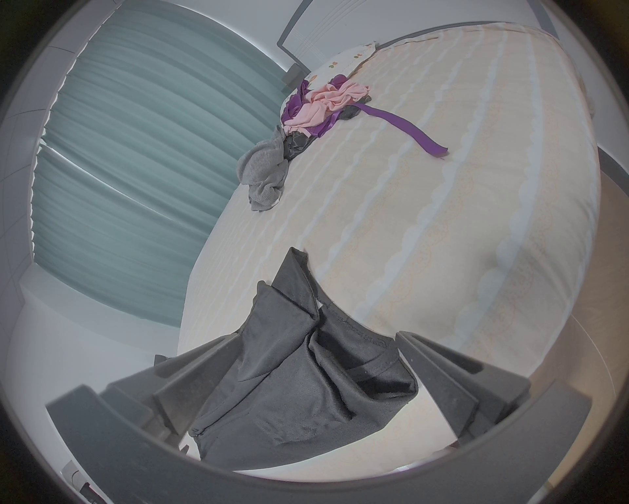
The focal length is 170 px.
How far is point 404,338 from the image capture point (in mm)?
79

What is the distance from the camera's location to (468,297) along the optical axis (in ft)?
0.306

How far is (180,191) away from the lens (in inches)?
50.07

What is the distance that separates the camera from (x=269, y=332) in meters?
0.222

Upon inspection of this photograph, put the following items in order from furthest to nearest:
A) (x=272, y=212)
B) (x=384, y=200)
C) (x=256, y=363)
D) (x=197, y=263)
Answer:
(x=197, y=263), (x=272, y=212), (x=256, y=363), (x=384, y=200)

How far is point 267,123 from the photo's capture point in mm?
1318

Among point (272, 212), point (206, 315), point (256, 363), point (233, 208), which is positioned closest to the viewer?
point (256, 363)

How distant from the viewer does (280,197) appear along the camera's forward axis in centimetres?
40.6

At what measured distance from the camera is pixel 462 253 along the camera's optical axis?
0.350 ft

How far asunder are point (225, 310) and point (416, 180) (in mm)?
473

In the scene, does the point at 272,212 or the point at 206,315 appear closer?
the point at 272,212

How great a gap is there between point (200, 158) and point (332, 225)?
1.630 meters

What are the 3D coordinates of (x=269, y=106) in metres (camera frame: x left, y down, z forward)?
(0.409, -1.341, 1.238)

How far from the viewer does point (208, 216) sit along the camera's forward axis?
1.510 meters

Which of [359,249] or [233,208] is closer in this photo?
[359,249]

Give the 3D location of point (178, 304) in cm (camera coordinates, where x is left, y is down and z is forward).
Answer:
(185.8, 72.0, 188.9)

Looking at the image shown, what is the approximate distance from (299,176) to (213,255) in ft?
2.165

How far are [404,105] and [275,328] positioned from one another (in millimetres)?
417

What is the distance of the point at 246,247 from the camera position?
44.4 centimetres

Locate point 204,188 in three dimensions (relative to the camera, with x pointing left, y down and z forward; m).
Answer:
(1.027, -0.594, 1.361)

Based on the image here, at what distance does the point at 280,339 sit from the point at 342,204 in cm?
19.7

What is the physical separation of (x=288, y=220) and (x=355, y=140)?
19.9 centimetres

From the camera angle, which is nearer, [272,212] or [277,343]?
[277,343]
